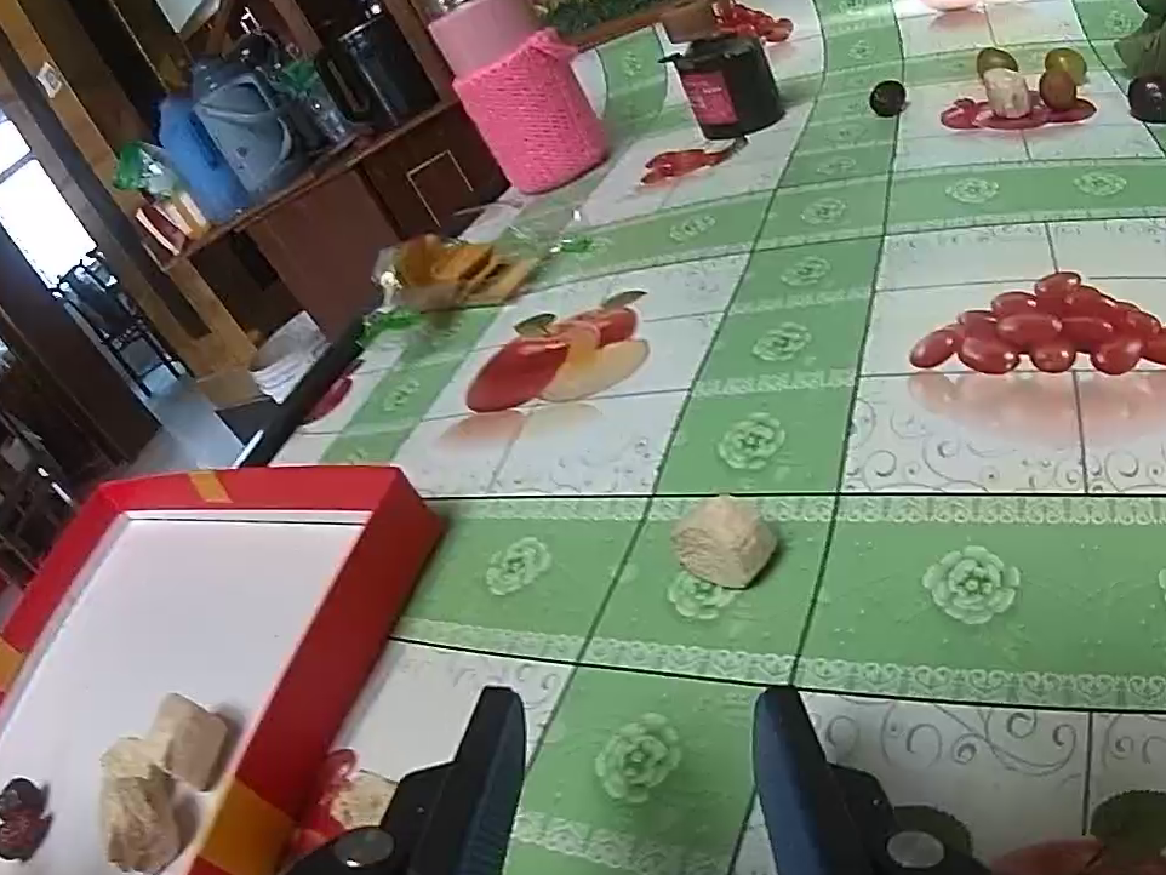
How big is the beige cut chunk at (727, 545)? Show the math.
Real size ≈ 2.2 cm
Endpoints: (693, 511), (757, 575)
Apparent size = √((757 − 693)² + (575 − 511)²) = 91 px
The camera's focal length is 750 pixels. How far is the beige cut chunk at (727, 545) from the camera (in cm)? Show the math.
Depth = focal length × real size ÷ apparent size = 750 × 2.2 ÷ 91 = 18.1 cm
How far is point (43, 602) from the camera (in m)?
0.314
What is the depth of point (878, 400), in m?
0.211
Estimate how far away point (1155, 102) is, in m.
0.254
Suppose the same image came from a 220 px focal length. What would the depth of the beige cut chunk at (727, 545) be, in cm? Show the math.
Depth = focal length × real size ÷ apparent size = 220 × 2.2 ÷ 91 = 5.3 cm
